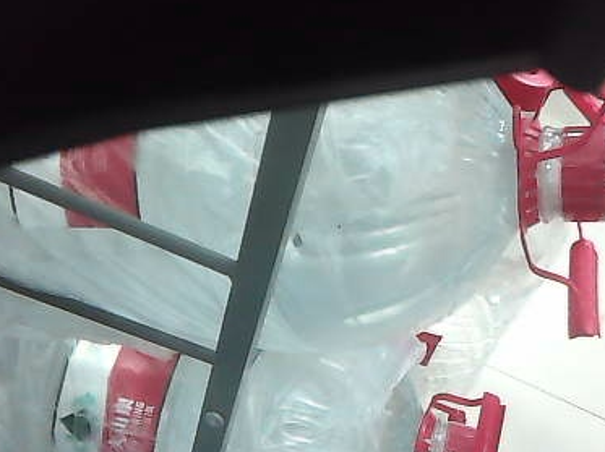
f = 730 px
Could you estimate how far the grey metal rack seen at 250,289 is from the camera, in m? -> 0.36 m
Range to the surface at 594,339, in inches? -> 41 in
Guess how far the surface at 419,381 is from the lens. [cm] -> 69 cm
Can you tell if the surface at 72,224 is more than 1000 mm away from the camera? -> no
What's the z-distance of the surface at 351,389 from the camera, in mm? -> 588 mm
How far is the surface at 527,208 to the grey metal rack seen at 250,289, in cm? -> 17 cm
